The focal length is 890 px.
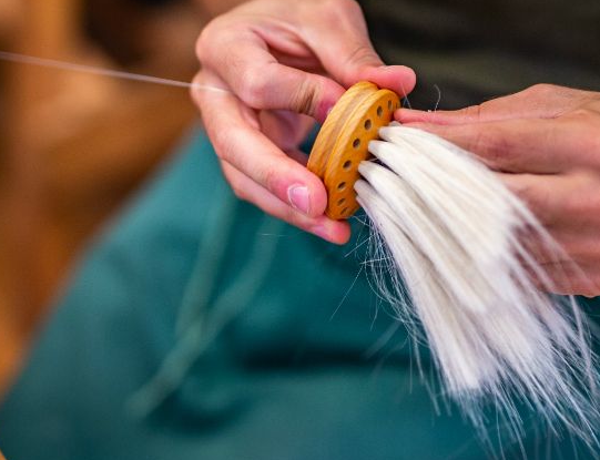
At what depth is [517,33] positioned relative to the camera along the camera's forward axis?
0.56 m

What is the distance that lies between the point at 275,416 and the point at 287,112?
0.83ft

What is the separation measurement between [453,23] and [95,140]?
2.94 feet

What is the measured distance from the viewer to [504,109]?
1.33 ft

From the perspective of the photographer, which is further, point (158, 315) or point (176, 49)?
point (176, 49)

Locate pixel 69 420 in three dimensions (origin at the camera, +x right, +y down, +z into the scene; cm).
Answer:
(-19, 16, 76)

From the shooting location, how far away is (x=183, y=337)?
0.75 meters

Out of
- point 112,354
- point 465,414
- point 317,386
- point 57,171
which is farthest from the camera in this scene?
point 57,171

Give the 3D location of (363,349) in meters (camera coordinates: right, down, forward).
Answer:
(0.05, 0.09, 0.64)

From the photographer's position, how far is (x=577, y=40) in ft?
1.79

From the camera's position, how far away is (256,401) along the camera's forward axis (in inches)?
27.0

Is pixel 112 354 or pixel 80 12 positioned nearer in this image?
pixel 112 354

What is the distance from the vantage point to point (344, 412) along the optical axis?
2.08 ft

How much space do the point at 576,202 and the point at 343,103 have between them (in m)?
0.12

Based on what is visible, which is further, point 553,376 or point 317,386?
point 317,386

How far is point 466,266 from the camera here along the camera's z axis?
401 millimetres

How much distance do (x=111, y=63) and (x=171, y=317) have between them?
0.84 m

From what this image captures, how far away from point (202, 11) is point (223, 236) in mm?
209

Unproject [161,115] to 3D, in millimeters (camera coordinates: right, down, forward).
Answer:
(-226, -187, 1463)

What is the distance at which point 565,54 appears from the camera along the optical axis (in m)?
0.55

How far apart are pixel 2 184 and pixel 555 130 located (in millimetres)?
1463

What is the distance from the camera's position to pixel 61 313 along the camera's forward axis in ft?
2.73

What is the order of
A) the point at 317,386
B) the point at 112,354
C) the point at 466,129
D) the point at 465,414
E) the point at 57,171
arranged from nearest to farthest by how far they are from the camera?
the point at 466,129
the point at 465,414
the point at 317,386
the point at 112,354
the point at 57,171
